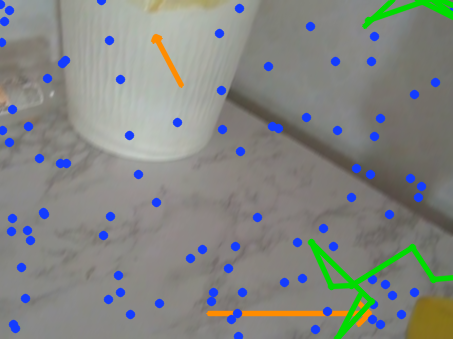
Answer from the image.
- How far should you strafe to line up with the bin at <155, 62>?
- That's 5.1cm to the left.
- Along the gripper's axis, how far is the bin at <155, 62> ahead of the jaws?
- I'd say 38.9cm.
